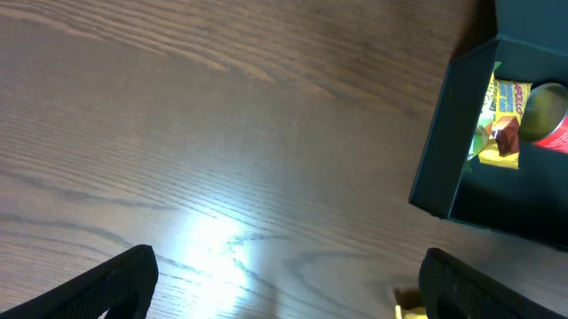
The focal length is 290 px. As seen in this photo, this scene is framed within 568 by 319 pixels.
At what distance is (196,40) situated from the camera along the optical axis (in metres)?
0.350

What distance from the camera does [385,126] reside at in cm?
35.4

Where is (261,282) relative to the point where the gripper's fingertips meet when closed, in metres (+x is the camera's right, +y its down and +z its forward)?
(-0.030, 0.122, 0.270)

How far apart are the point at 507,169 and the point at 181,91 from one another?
41.3 cm

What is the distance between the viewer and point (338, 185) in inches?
14.11

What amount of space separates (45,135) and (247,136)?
253mm

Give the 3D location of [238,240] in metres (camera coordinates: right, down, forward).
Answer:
(-0.060, 0.102, 0.362)

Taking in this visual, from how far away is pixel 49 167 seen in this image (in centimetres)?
35.9

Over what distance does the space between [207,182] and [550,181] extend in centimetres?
42.6

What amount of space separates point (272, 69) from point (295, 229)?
0.654 feet

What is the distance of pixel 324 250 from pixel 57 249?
0.340 meters

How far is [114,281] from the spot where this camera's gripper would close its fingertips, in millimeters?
48

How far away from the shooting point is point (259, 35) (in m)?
0.350

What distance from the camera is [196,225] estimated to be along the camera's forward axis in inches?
14.24

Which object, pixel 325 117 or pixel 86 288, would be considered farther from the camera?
pixel 325 117

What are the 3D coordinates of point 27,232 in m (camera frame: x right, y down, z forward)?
(-0.330, 0.093, 0.363)

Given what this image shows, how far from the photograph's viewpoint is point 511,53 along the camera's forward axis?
28.8 cm

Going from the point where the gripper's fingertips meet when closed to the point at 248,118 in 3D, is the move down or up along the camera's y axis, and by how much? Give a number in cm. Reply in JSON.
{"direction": "up", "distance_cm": 8.5}

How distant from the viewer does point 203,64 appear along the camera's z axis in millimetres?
352

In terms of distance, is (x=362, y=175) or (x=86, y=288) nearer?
(x=86, y=288)

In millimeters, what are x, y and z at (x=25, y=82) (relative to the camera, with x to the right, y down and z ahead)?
(-323, -96, 354)

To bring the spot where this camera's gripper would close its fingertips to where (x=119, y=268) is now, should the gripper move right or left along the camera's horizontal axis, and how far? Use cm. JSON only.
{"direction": "left", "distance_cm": 4.3}

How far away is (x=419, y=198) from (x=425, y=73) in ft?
0.500

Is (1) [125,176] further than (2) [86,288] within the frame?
Yes

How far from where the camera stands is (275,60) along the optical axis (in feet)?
1.152
